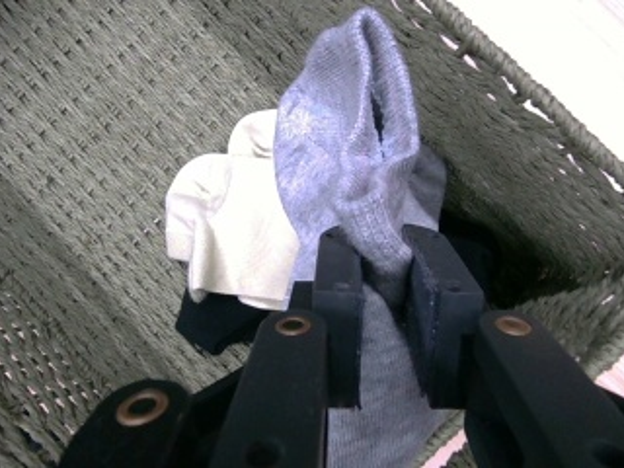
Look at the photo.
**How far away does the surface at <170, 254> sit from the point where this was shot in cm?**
26.0 centimetres

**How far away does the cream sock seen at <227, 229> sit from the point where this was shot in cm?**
23.8 centimetres

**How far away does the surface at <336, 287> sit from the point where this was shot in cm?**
7.6 centimetres

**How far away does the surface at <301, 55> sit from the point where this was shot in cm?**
27.4 centimetres

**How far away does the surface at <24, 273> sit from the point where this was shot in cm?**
28.7 centimetres

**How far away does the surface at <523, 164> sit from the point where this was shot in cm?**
17.7 centimetres

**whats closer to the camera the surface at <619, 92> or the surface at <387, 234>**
the surface at <387, 234>

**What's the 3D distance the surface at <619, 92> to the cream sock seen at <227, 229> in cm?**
25.4 centimetres

